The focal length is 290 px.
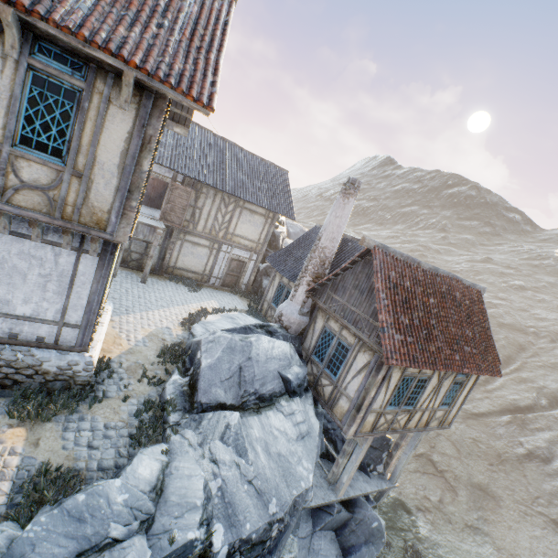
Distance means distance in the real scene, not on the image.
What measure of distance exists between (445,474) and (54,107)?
3020 cm

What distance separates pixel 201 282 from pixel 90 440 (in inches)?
497

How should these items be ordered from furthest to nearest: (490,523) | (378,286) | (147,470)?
1. (490,523)
2. (378,286)
3. (147,470)

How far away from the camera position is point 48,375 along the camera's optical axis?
21.9ft

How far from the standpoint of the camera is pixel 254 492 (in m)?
6.15

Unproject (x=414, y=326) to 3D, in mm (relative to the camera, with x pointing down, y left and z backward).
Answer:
(1548, -4479, -9715)

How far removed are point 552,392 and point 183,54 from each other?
42443 mm

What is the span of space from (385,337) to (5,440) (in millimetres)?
8897

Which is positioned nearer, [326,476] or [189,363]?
[189,363]

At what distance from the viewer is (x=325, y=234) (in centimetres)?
1188

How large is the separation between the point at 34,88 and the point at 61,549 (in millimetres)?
7028

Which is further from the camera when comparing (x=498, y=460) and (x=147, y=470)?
(x=498, y=460)

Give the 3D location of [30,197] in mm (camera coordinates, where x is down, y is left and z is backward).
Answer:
(-1464, 4432, -5166)

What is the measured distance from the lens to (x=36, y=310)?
6.32 meters

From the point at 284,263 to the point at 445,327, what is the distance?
8.04 metres

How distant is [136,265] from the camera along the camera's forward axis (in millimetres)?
16184

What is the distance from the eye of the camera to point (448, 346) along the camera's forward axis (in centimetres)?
1059

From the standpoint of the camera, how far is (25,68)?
457cm

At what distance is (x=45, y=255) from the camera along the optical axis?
604 centimetres

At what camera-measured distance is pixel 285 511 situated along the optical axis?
20.2ft

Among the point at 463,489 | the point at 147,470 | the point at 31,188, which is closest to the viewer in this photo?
the point at 31,188

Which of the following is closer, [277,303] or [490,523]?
[277,303]

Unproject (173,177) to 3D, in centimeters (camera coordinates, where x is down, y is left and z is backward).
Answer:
(-540, 559, -1537)
